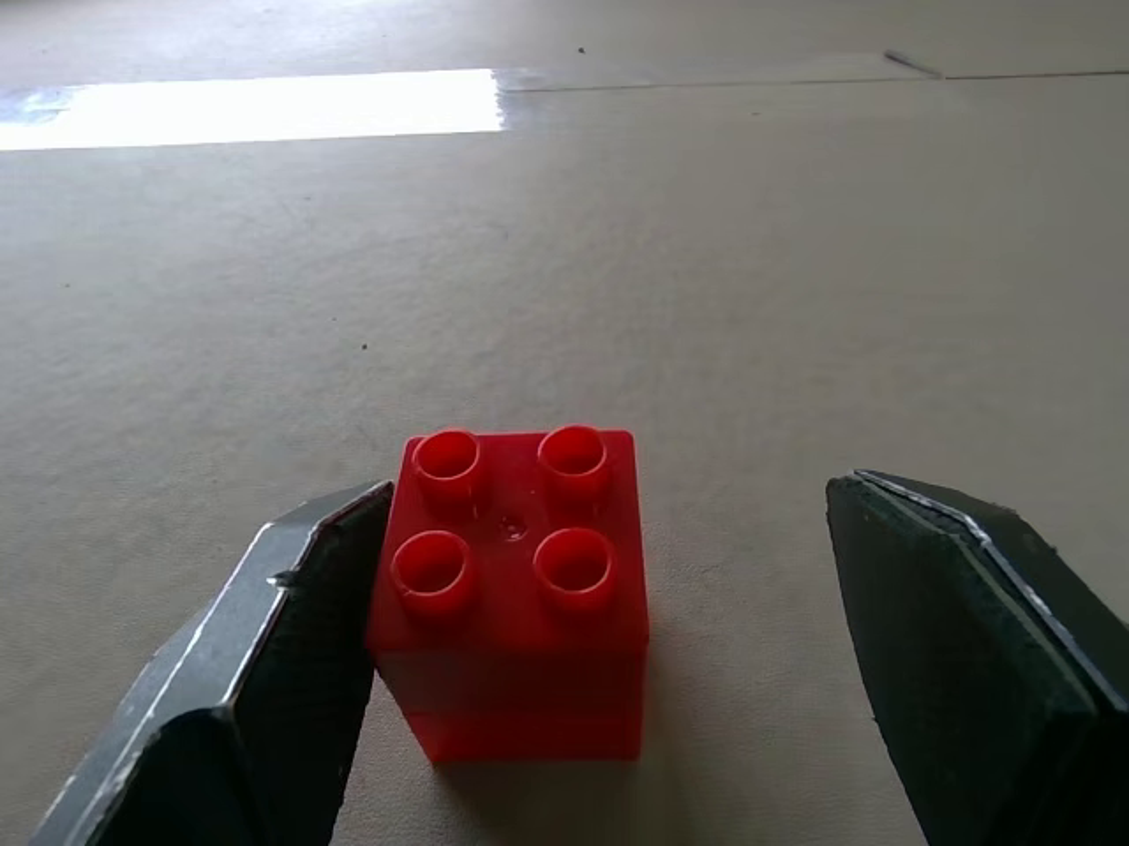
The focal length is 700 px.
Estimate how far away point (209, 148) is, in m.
0.26
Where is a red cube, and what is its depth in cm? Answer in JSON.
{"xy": [512, 630], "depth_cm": 7.6}
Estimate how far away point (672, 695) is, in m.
0.11
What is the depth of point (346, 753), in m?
0.08
